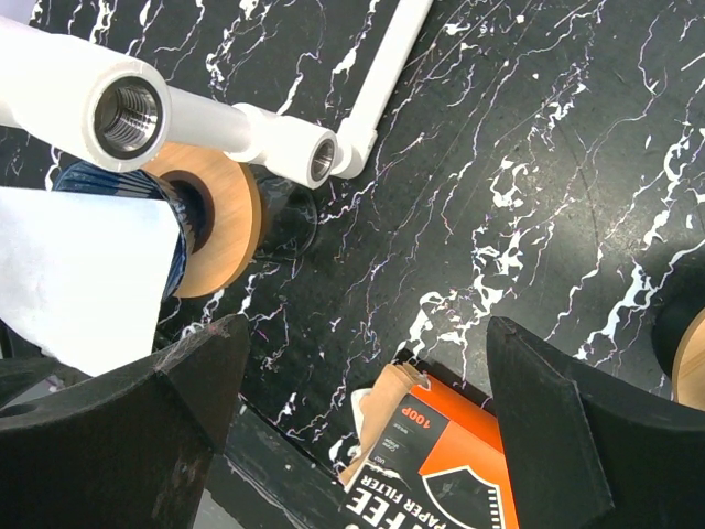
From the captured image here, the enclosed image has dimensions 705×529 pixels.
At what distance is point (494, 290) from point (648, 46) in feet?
0.735

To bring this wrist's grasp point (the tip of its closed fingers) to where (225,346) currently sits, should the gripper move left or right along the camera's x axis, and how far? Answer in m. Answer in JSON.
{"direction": "left", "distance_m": 0.038}

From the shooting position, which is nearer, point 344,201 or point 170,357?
point 170,357

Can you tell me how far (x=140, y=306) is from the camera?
0.966ft

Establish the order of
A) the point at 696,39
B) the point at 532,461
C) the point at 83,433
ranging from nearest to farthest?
the point at 83,433 → the point at 532,461 → the point at 696,39

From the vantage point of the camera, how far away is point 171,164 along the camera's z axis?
347 millimetres

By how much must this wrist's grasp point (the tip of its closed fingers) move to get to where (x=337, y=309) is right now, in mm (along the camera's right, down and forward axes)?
(-17, 24, 316)

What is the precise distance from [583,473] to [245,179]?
0.948ft

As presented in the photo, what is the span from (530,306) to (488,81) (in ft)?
0.638

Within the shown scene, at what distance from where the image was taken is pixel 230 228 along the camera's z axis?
33.3 centimetres

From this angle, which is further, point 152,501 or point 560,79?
point 560,79

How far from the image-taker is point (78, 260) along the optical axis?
0.289 metres

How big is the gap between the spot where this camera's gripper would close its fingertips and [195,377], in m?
0.055

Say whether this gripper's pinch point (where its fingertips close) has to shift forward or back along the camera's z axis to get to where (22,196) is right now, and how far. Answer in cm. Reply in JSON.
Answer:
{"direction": "forward", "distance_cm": 13.1}

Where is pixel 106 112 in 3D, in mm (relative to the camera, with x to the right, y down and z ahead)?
(-80, -49, 162)

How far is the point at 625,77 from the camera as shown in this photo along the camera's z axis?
1.169 ft

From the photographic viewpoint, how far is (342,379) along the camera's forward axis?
470 mm

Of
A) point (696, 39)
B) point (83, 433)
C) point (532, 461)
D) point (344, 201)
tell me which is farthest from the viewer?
point (344, 201)

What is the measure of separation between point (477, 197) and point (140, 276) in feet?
0.879

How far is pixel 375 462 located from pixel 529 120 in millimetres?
313

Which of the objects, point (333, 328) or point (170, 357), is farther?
point (333, 328)

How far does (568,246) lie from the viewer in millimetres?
381

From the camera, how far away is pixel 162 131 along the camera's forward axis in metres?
0.175

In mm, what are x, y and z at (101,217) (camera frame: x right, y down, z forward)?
(-146, -27, 290)

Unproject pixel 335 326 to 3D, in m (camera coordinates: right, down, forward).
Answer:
(-0.016, 0.061, 0.468)

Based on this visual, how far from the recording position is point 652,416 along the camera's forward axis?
65mm

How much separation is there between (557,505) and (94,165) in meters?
0.296
